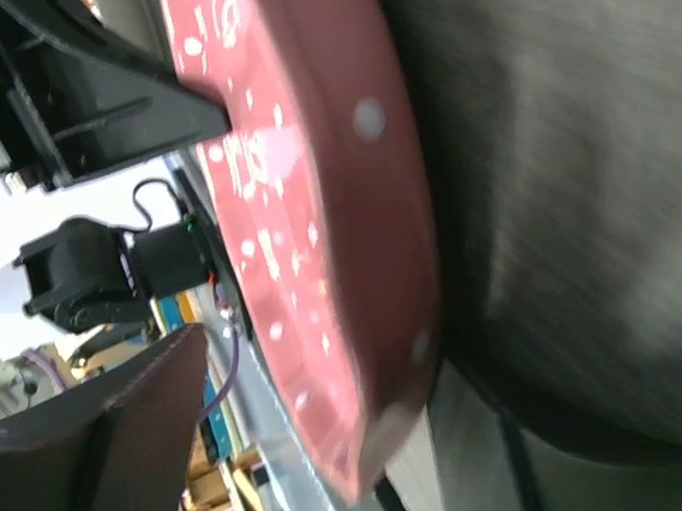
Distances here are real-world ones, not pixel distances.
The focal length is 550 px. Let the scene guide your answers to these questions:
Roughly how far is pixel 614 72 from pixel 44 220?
82.4 cm

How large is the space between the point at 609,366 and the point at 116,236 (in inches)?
17.50

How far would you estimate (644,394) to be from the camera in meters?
0.089

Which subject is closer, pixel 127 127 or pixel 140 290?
pixel 127 127

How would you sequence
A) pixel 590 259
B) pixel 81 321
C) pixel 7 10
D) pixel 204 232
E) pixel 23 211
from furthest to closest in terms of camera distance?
pixel 23 211 → pixel 204 232 → pixel 81 321 → pixel 7 10 → pixel 590 259

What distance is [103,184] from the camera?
0.752m

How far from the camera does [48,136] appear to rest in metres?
0.238

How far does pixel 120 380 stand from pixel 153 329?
139.6 centimetres

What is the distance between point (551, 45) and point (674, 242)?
0.109 ft

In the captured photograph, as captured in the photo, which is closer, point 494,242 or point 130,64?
point 494,242

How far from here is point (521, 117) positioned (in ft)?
0.308

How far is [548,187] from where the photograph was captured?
3.68 inches

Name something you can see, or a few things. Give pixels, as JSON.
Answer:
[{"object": "pink plate", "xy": [307, 215]}]

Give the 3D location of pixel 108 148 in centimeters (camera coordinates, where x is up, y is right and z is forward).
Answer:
(4.9, -10.7, 25.1)

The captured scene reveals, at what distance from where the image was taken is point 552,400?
0.096 meters

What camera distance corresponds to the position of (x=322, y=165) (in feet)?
0.315

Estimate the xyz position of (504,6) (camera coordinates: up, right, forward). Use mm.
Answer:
(40, 26, 89)

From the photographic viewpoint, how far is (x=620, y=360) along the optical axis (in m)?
0.091
